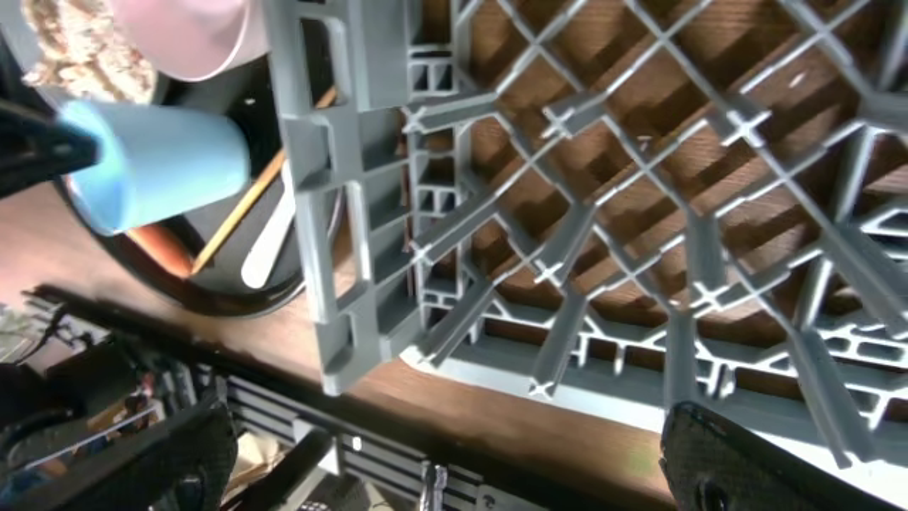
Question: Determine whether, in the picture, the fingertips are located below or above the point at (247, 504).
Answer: Above.

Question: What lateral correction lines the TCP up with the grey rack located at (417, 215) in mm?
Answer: Left by 20 millimetres.

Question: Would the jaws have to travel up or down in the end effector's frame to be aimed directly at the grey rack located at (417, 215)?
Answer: Down.

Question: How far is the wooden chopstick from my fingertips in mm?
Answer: ~294 millimetres.

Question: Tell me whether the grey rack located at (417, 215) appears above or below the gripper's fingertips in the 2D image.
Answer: Above.

